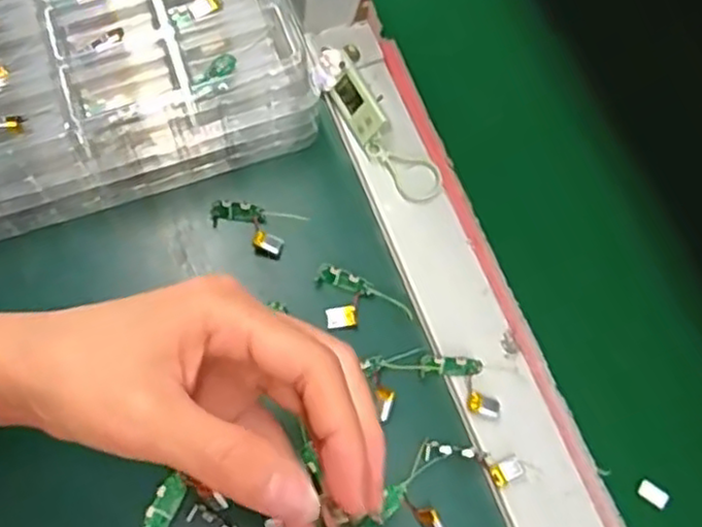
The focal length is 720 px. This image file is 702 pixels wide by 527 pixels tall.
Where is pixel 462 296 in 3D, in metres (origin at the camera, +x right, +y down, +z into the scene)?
(0.056, 0.017, 0.378)

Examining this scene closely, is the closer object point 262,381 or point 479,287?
point 262,381

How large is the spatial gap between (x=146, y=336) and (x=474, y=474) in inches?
7.37

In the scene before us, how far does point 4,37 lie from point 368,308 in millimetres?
239

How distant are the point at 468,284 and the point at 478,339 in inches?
1.18

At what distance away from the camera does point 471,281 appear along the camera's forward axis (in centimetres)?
38.1

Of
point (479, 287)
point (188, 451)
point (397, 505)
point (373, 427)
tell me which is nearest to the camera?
point (188, 451)

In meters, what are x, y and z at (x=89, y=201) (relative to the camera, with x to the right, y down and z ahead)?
(-0.141, -0.033, 0.374)

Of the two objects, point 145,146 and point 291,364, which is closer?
point 291,364

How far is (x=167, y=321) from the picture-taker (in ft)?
0.73

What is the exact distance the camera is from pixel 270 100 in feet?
1.18

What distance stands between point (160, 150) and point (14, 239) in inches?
3.87

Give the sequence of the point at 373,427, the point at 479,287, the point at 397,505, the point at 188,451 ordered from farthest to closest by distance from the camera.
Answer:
the point at 479,287 → the point at 397,505 → the point at 373,427 → the point at 188,451

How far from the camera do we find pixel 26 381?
21.6 centimetres

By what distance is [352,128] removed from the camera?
0.40 metres

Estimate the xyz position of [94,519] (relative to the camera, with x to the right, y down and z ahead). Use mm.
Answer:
(-120, 120, 325)

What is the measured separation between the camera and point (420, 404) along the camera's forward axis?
359mm

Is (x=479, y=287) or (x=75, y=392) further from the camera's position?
(x=479, y=287)

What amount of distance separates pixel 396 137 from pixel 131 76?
14.8cm

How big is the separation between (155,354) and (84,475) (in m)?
0.15

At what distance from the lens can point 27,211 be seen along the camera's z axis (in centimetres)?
36.6

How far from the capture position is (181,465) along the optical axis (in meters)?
0.20

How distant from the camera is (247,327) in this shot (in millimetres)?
225
